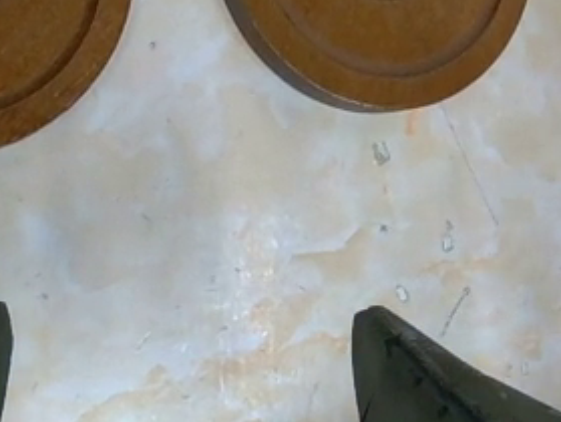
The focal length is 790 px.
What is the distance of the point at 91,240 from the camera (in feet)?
0.737

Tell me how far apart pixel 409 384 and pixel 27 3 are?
151mm

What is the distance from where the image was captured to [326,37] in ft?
0.800

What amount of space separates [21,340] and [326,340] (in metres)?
0.097

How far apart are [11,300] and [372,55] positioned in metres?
0.133

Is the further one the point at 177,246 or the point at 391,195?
the point at 391,195

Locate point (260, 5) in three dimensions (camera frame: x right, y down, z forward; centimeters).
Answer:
(-0.6, -6.1, 23.4)

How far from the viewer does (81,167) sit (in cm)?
22.3

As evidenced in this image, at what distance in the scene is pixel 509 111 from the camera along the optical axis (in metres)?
0.283

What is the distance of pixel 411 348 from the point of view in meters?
0.120

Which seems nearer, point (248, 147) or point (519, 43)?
point (248, 147)

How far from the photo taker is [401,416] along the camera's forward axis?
0.118m

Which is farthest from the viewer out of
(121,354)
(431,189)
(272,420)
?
(431,189)

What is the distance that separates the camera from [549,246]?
0.291m

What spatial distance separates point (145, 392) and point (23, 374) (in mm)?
37

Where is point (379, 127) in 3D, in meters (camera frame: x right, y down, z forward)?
(0.031, -0.027, 0.262)

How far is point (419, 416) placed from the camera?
0.360 feet

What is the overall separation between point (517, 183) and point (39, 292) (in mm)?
167

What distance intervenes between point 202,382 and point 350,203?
2.93 inches

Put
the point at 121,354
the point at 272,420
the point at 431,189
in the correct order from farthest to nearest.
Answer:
1. the point at 431,189
2. the point at 272,420
3. the point at 121,354

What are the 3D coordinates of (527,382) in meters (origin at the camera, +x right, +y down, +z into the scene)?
(0.087, 0.061, 0.289)

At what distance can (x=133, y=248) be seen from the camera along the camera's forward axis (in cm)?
23.0

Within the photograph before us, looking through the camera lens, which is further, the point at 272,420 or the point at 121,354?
the point at 272,420
